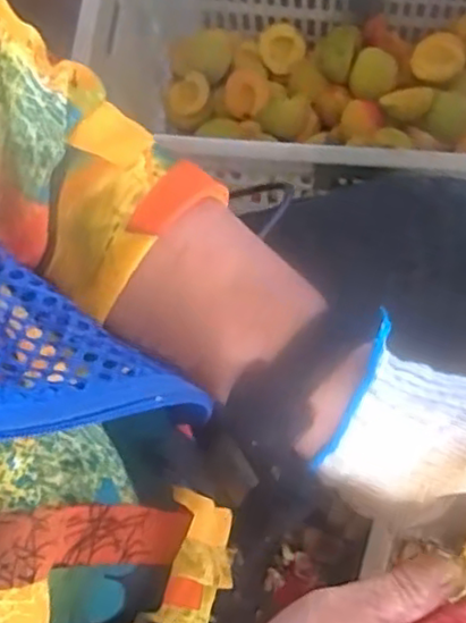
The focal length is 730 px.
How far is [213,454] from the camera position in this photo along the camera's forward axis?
1.090ft

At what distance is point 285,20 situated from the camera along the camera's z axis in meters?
0.94

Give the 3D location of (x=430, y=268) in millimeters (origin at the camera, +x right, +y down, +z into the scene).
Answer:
(119, -25, 430)

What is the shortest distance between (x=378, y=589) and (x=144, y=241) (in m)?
0.16

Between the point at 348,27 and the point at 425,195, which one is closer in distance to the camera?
the point at 425,195

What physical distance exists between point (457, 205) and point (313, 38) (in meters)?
0.58

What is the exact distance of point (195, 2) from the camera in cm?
92.4

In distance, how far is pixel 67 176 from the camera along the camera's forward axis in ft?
0.99

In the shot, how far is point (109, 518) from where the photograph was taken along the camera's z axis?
279mm

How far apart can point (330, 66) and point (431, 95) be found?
0.12 meters

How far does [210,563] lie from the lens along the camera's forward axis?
362 mm

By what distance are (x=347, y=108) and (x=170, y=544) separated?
0.68 metres

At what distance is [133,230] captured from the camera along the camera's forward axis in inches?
11.72

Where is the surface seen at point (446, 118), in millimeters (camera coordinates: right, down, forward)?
(247, -220, 841)

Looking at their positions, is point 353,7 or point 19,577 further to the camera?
point 353,7

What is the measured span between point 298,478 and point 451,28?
0.72 metres

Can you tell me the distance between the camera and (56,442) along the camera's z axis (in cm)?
27.9

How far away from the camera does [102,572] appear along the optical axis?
269 millimetres

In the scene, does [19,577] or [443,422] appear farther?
[443,422]

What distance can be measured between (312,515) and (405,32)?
757 millimetres

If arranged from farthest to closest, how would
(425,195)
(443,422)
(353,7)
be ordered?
(353,7) → (425,195) → (443,422)

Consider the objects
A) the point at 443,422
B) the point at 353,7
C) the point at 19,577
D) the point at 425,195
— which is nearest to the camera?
the point at 19,577

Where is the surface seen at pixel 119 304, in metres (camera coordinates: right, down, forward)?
(-0.045, -0.002, 0.306)
